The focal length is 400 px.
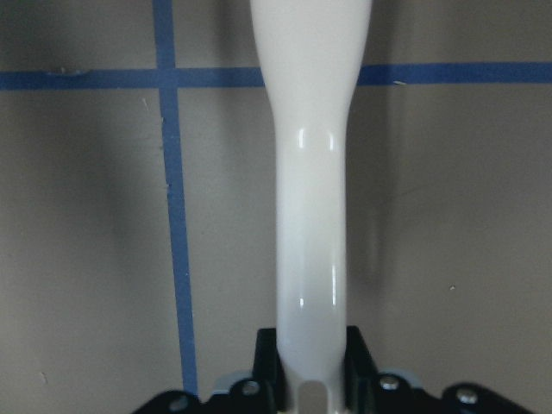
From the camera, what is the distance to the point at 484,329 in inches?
9.41

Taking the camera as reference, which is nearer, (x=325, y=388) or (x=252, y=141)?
(x=325, y=388)

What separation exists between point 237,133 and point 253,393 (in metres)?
0.14

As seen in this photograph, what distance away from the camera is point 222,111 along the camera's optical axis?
212mm

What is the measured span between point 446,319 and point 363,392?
140 mm

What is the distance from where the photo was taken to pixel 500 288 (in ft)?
0.76

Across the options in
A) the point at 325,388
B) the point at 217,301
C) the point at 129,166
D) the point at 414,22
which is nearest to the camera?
the point at 325,388

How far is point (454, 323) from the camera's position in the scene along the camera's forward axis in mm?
239

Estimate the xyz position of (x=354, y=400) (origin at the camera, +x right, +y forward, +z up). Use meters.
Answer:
(0.025, 0.130, -0.063)

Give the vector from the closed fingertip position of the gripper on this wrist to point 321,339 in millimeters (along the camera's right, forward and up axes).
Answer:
(3, -23, 13)

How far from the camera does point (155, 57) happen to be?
0.21 metres

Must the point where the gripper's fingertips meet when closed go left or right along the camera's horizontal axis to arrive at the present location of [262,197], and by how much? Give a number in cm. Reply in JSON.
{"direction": "left", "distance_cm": 2.0}

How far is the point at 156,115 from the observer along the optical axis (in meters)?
0.21

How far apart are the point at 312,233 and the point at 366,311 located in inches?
4.92

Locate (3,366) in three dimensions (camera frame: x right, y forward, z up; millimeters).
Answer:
(-188, 272, -109)

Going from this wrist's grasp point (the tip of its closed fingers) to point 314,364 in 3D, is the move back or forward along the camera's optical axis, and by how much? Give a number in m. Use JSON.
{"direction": "back", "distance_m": 0.023}

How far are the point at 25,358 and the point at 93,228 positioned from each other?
113mm

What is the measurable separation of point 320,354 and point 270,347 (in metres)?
0.02

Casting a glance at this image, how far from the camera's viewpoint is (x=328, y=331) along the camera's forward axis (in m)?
0.14

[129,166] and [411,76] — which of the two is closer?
[411,76]

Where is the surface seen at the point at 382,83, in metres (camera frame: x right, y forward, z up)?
(0.053, 0.202, 0.063)

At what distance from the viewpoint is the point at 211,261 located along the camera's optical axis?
0.780 ft

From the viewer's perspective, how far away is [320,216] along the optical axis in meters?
0.14

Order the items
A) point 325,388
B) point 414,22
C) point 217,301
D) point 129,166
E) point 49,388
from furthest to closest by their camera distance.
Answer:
point 49,388, point 217,301, point 129,166, point 414,22, point 325,388

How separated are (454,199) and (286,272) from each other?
0.408 feet

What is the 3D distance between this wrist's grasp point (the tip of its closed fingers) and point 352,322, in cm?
9.0

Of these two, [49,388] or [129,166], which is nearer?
[129,166]
